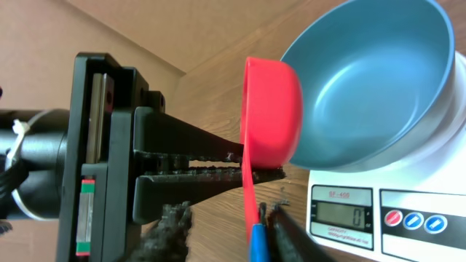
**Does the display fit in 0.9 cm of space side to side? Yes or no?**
no

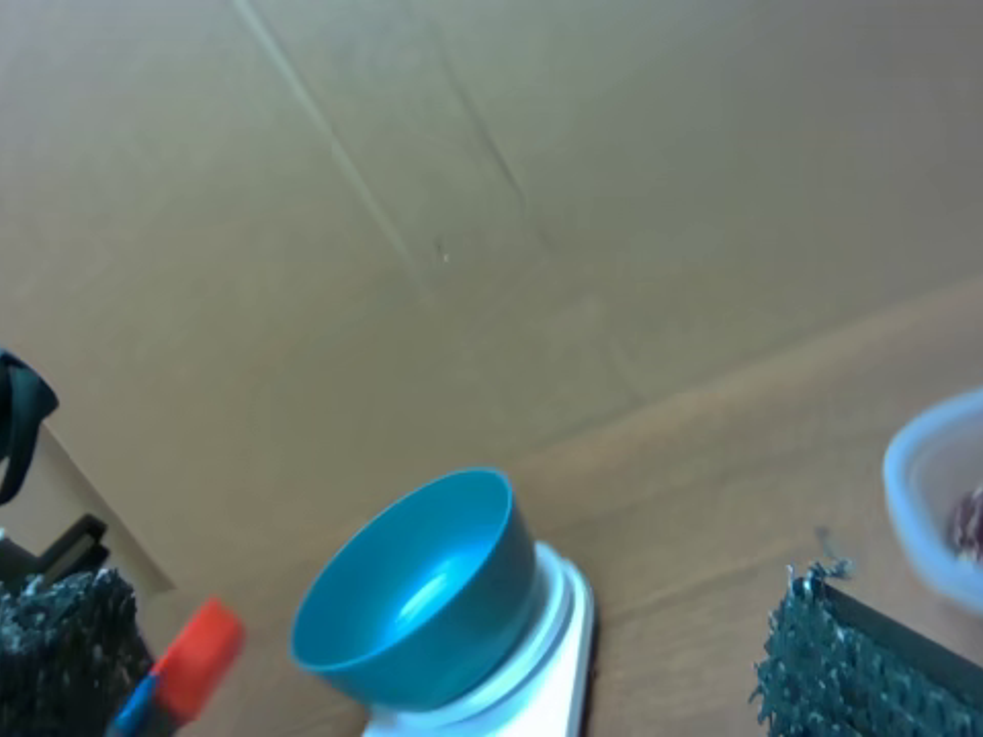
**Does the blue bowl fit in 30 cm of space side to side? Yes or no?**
yes

